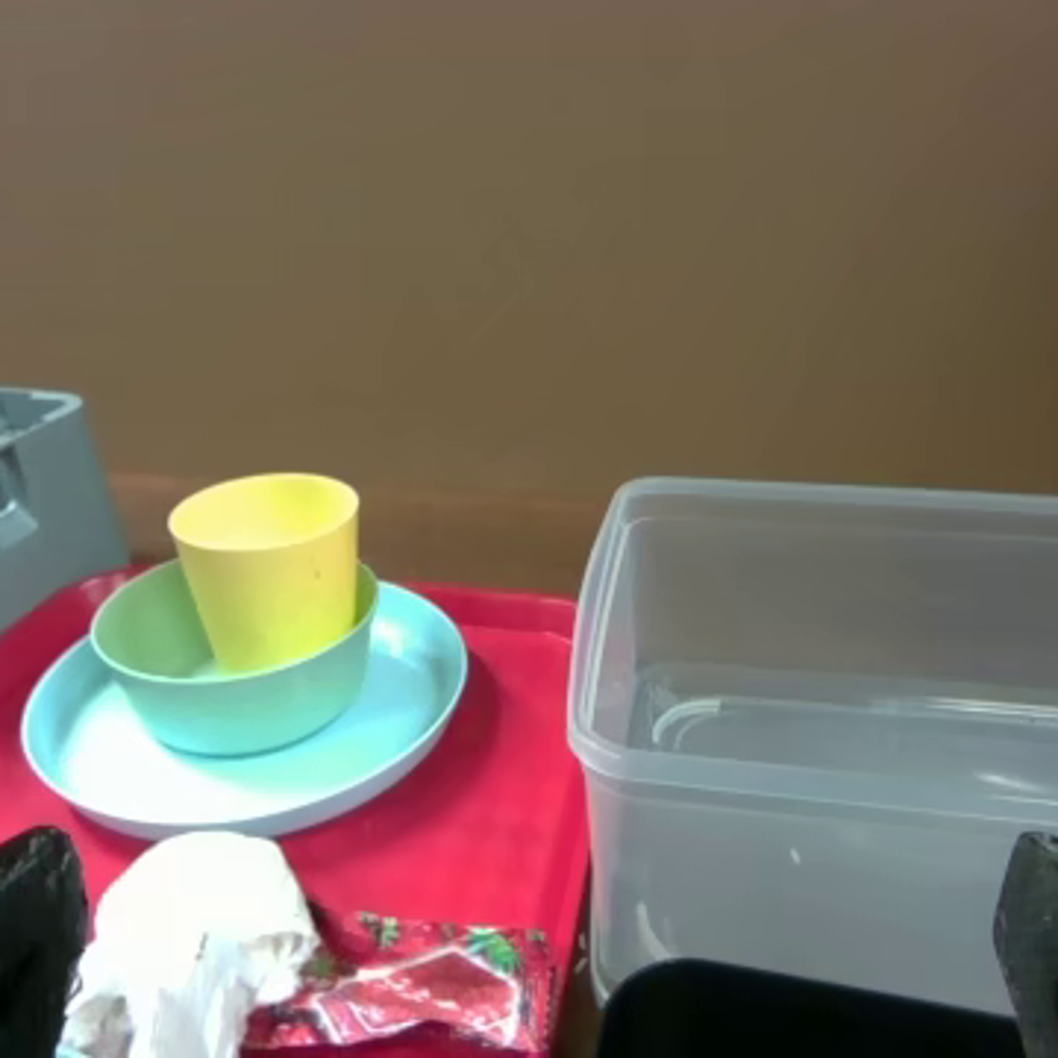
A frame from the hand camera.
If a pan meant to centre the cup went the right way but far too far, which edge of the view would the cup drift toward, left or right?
right
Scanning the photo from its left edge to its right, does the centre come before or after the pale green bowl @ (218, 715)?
after
